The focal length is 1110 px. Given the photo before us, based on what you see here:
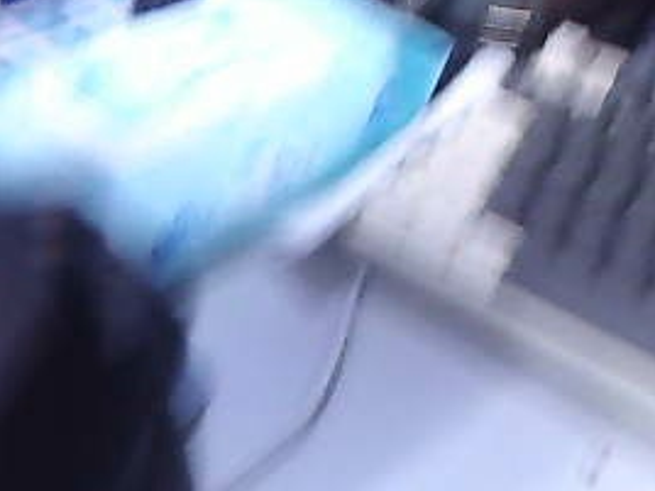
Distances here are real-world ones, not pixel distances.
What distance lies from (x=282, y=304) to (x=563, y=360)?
0.122 metres

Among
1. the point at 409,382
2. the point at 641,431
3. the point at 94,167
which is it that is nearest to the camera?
the point at 641,431

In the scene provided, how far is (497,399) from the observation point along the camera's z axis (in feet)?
1.276

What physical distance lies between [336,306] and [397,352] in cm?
3.7

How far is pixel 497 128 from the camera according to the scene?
44.8cm

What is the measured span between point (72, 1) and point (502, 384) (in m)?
0.337

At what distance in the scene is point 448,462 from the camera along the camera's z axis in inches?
14.49

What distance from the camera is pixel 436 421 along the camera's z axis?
0.385 metres

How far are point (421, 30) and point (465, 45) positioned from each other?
0.023 metres

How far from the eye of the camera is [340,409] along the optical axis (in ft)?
1.304

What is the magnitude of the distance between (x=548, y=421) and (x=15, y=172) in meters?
0.226

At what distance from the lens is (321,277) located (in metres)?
0.456

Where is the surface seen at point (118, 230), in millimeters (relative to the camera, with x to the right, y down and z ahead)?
(-78, -5, 439)

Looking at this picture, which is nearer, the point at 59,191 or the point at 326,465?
the point at 326,465

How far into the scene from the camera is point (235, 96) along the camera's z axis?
1.562 ft

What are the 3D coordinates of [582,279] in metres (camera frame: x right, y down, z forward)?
(0.088, 0.011, 0.378)

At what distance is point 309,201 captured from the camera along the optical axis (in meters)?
0.470

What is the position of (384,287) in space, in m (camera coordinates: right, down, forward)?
(0.023, 0.016, 0.446)

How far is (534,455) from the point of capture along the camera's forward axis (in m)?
0.365

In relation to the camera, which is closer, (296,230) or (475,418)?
(475,418)

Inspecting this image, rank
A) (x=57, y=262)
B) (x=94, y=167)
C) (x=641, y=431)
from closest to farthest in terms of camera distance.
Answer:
(x=57, y=262), (x=641, y=431), (x=94, y=167)

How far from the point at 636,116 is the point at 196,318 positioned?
0.189 metres

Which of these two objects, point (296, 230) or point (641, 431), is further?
point (296, 230)
